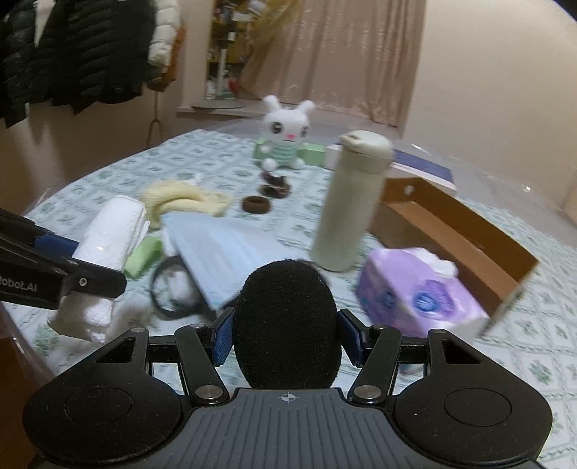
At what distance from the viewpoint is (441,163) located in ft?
3.198

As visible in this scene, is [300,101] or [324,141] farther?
[300,101]

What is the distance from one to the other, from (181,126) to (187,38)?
2.110ft

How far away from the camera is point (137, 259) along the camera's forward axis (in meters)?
0.296

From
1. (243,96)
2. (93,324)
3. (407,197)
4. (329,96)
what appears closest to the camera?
(93,324)

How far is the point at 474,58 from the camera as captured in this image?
2.848ft

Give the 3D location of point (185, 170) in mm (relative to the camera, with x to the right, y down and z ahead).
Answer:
(-232, -179, 574)

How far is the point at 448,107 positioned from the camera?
3.541 ft

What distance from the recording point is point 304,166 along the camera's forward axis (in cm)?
68.9

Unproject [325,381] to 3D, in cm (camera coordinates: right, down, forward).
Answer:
(1.8, 6.3, 11.6)

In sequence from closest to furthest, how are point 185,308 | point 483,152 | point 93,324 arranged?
point 93,324 < point 185,308 < point 483,152

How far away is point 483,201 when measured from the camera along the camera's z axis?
2.264 feet

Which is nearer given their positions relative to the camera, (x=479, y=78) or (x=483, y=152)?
(x=479, y=78)

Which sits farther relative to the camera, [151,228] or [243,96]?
[243,96]

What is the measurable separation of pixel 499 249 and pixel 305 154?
0.517 m

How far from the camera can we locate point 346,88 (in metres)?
1.836

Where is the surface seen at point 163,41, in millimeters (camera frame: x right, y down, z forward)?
(-522, -878, 805)

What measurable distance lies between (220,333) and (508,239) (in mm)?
513

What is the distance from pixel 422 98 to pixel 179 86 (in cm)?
151.2

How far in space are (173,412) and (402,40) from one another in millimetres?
2244

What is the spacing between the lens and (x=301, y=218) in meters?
0.458

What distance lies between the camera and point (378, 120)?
6.013 feet

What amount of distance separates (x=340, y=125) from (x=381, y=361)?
1.446 meters
